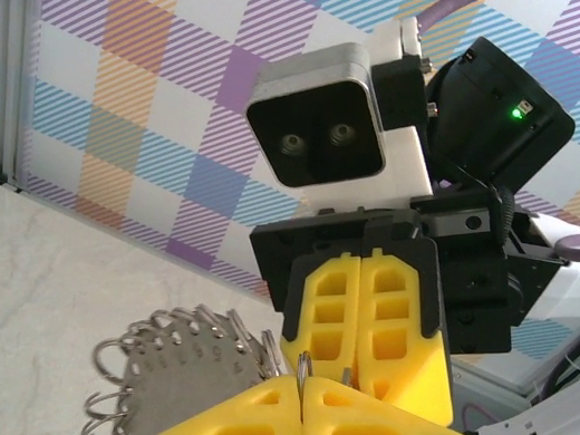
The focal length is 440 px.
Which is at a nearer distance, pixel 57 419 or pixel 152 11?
pixel 57 419

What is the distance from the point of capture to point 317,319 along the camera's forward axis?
0.15 metres

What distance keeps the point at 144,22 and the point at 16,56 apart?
0.20 metres

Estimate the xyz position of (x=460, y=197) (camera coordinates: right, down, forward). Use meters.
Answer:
(0.067, -0.008, 0.172)

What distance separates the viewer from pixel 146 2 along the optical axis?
0.60 metres

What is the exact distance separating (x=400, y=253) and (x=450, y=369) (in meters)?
0.04

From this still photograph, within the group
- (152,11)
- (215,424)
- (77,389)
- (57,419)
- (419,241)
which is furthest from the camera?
(152,11)

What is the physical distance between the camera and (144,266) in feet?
2.24

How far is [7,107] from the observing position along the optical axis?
0.68m

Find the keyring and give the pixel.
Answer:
[179, 357]

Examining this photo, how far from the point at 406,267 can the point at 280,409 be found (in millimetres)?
83

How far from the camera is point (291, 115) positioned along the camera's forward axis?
0.483 ft

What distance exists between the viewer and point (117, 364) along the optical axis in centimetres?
53.7

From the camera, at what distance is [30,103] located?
0.69 meters

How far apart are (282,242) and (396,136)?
62mm

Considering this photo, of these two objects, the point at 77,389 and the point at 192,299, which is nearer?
the point at 77,389

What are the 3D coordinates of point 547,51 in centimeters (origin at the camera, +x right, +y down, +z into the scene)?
(31.9, -20.6, 54.1)

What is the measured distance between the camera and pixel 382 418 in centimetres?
7.0
